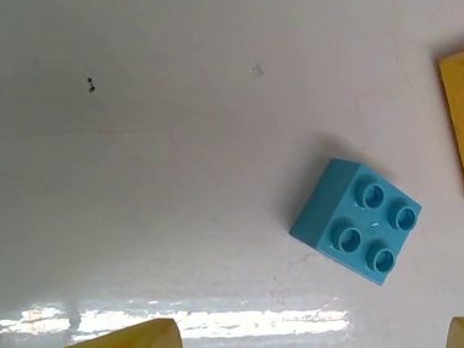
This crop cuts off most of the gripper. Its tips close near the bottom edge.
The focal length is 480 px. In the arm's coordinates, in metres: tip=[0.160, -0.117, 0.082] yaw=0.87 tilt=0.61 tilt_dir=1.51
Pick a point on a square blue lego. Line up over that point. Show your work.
Square blue lego: pixel (358, 219)
Going straight down, the gripper lands at: (206, 254)
Gap right in the image ≈ 0.045 m
Gap up in the image ≈ 0.010 m
Image right, in the arm's axes = (cos(yaw), sin(yaw)) = (cos(0.87), sin(0.87)) = (0.645, 0.764)
Image up, in the arm's axes = (-sin(yaw), cos(yaw)) = (-0.764, 0.645)
Move = gap right × image right + gap up × image up = 0.045 × (0.645, 0.764) + 0.010 × (-0.764, 0.645) = (0.021, 0.041) m
Target = tip + move = (0.160, -0.117) + (0.021, 0.041) = (0.181, -0.076) m
Length of the move = √(0.021² + 0.041²) = 0.046 m
Lined up already (within 0.02 m)? 0.046 ≥ 0.02, so no
